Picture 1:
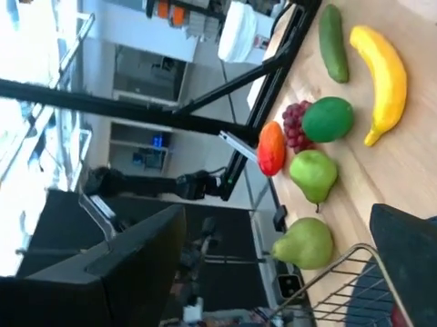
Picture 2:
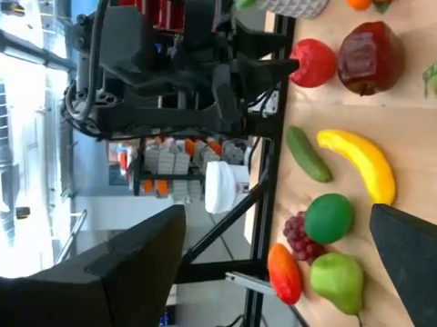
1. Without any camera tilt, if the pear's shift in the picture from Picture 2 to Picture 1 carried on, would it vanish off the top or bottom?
Top.
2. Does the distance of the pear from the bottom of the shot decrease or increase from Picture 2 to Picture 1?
Increase.
